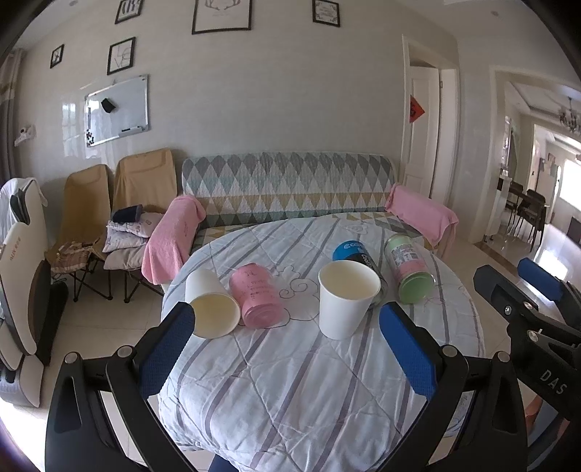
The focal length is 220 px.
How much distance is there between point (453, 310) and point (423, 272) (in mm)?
99

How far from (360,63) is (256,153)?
3.668 feet

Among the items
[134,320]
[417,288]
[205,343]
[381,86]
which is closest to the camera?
[205,343]

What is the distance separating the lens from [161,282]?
84.6 centimetres

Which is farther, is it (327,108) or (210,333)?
(327,108)

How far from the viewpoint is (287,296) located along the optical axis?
0.335 metres

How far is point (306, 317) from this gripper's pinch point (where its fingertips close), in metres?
0.184

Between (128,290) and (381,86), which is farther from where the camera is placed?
(381,86)

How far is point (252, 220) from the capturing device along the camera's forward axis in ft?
4.602

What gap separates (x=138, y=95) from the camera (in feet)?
3.440

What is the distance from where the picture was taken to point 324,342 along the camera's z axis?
256mm

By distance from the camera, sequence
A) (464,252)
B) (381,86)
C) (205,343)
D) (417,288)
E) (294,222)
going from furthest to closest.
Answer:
(464,252) → (381,86) → (294,222) → (417,288) → (205,343)

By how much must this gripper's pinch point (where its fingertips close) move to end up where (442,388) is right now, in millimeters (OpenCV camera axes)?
(49, 12, -86)

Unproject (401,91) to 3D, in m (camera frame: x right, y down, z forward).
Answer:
(1.013, -1.283, 1.434)

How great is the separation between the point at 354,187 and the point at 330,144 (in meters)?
0.372

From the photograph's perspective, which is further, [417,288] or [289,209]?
[289,209]

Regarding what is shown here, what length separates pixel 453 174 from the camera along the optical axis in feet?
6.421

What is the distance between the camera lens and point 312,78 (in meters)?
1.280

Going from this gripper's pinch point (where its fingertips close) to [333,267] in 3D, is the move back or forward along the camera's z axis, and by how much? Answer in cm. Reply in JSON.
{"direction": "forward", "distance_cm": 12.9}

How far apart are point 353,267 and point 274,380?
16.2 centimetres

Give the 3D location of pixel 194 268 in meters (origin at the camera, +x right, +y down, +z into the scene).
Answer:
(-0.168, 0.054, 0.390)

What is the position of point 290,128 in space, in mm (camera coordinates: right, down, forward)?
(36, -768, 1426)

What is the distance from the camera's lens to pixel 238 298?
271 millimetres

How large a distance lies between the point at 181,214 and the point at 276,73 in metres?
1.121

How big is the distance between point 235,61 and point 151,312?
5.587 feet

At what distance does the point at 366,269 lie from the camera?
255mm

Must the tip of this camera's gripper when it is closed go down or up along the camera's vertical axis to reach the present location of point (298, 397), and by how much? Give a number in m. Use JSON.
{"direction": "down", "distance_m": 0.129}
